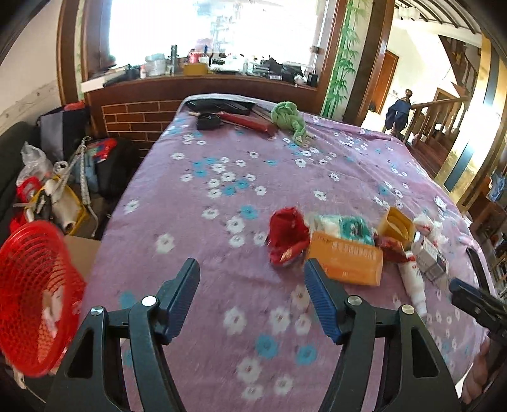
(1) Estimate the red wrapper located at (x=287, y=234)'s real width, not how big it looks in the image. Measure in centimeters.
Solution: roughly 4.8 cm
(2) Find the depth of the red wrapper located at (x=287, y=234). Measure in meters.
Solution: roughly 0.204 m
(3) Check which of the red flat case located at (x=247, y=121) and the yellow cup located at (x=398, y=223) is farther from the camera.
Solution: the red flat case
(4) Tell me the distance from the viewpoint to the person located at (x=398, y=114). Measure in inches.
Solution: roughly 77.4 in
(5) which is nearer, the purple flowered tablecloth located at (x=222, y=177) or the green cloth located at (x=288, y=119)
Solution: the purple flowered tablecloth
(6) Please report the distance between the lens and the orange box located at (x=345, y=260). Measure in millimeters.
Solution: roughly 192 mm
